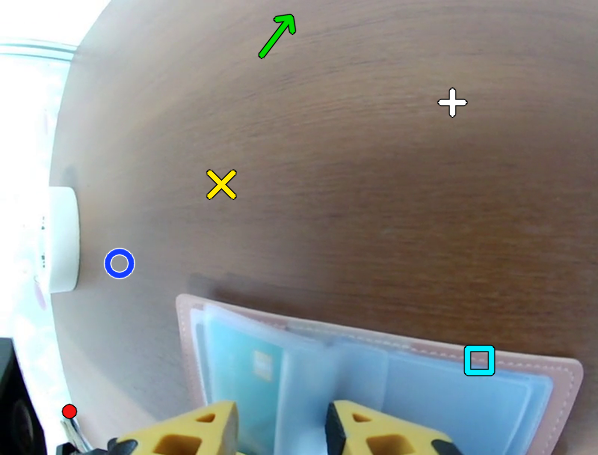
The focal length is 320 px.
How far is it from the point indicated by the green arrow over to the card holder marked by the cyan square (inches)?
5.6 inches
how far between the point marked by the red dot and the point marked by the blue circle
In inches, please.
20.3 inches
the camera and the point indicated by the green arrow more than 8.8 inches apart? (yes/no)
no
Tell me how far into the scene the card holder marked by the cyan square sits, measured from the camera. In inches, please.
2.9 inches
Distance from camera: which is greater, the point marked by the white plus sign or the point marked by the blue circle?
the point marked by the blue circle
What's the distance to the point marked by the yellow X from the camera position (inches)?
5.1 inches
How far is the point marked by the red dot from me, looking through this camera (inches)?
16.9 inches
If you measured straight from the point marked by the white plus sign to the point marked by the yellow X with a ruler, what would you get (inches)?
3.7 inches
